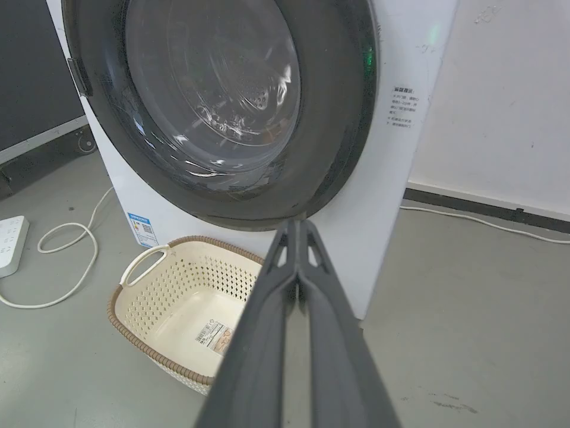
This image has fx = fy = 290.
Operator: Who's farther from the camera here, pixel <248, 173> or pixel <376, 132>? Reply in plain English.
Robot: Of pixel <248, 173> and pixel <376, 132>, the camera is farther from pixel <248, 173>.
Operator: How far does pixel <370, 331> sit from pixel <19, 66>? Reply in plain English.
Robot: The distance separating pixel <19, 66> and pixel <370, 331> is roughly 52.2 inches.
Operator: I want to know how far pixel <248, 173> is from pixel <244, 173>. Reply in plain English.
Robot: Pixel <248, 173> and pixel <244, 173> sit about 0.4 inches from each other.
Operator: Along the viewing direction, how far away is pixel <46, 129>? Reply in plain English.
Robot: The camera sees pixel <46, 129> at a depth of 41.8 inches.
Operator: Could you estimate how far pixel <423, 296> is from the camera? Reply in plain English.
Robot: Measured from the camera, pixel <423, 296> is 27.4 inches away.
